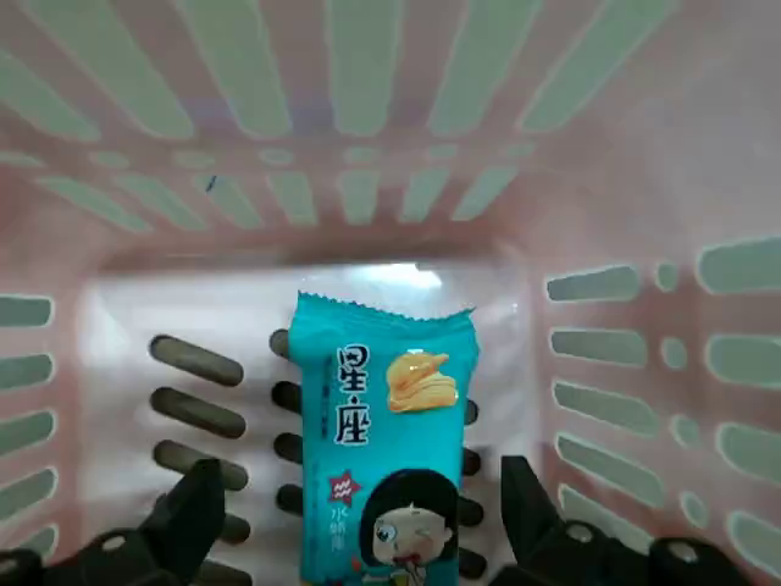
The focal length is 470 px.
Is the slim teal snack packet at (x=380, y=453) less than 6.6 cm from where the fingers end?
yes
